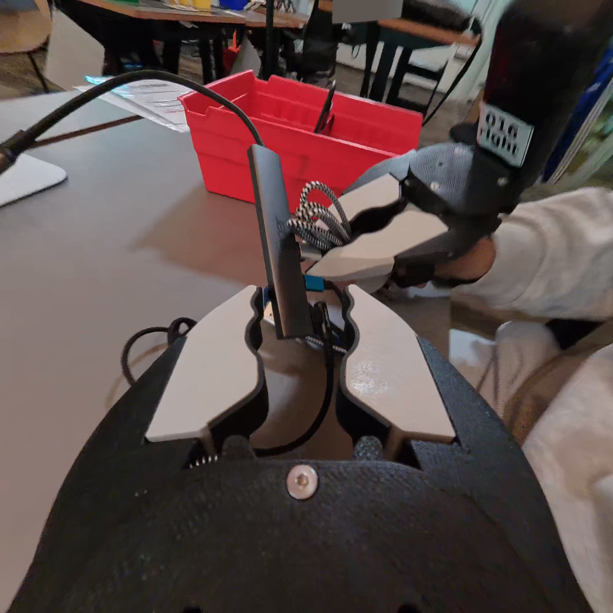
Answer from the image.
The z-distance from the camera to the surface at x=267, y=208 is 15.0 cm.
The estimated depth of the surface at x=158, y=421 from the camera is 6.5 cm.
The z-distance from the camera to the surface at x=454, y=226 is 16.2 cm.
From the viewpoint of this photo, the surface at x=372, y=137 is 42.4 cm away.
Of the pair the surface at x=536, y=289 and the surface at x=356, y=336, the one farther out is the surface at x=536, y=289.
